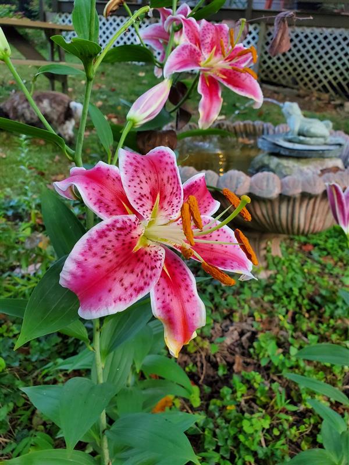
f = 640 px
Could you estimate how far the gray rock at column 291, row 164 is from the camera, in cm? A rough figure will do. 145 cm.
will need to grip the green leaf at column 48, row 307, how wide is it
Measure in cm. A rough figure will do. Probably around 4 cm.
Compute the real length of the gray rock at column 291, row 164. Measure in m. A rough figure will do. Probably 0.21 m.
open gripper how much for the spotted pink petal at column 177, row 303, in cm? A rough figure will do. It's about 4 cm across.
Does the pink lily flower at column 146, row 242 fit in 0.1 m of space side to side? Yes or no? no
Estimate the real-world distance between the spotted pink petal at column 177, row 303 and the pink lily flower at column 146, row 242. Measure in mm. It's about 53 mm.
